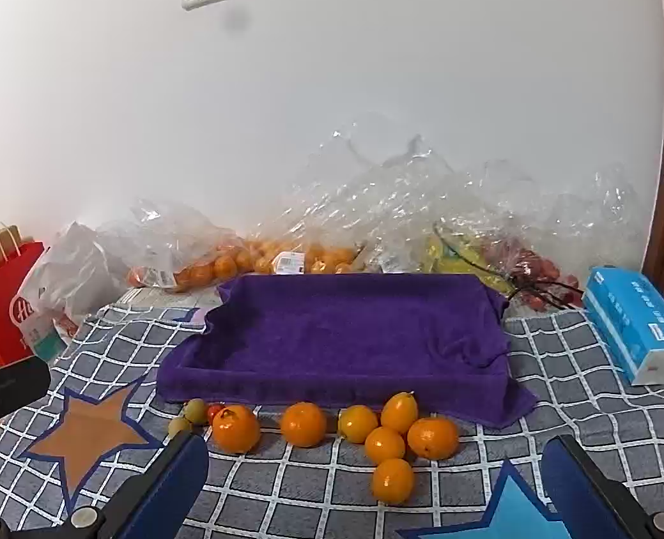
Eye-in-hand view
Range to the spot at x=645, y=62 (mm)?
approx. 435 millimeters
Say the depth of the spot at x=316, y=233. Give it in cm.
approx. 61.1 centimeters
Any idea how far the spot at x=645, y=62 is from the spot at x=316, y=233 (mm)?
approx. 638 millimeters
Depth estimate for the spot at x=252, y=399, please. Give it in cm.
approx. 37.0 centimeters
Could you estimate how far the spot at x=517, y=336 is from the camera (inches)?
approx. 16.7 inches
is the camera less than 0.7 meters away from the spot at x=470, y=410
yes
